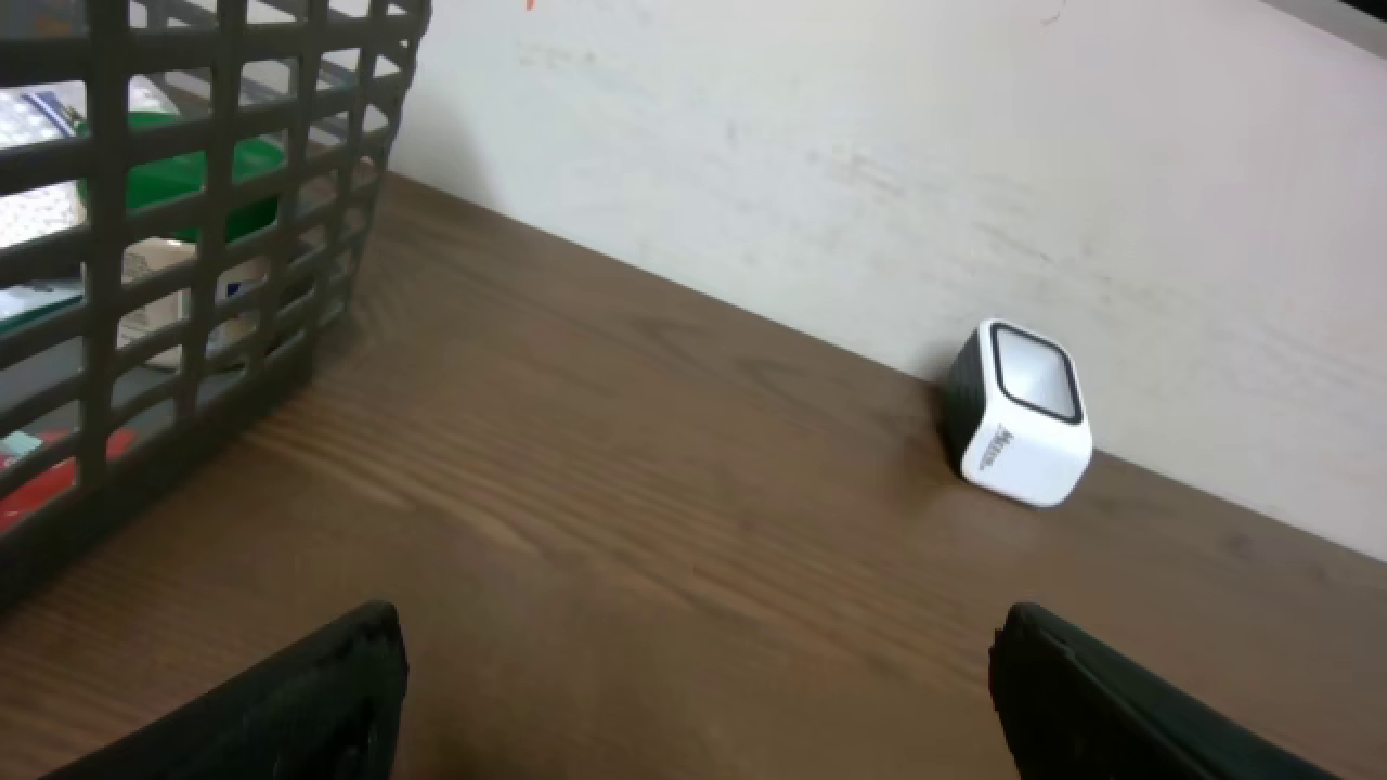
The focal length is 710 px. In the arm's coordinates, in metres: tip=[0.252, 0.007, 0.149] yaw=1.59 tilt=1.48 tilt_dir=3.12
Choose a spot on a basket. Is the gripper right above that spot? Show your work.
Basket: at (217, 282)
Going straight down, the gripper lands: below the picture
Error right in the picture ≈ -0.141 m
Error up in the picture ≈ 0.147 m
Picture right, in the arm's axes = (cos(yaw), sin(yaw)) = (cos(1.59), sin(1.59)) = (-0.019, 1.000)
Picture up, in the arm's axes = (-sin(yaw), cos(yaw)) = (-1.000, -0.019)
Move = error right × picture right + error up × picture up = -0.141 × (-0.019, 1.000) + 0.147 × (-1.000, -0.019) = (-0.144, -0.144) m
New position = tip + move = (0.252, 0.007) + (-0.144, -0.144) = (0.108, -0.137) m
Distance to move = √((-0.144)² + (-0.144)²) = 0.204 m
Lined up (within 0.02 m)? 0.204 ≥ 0.02, so no
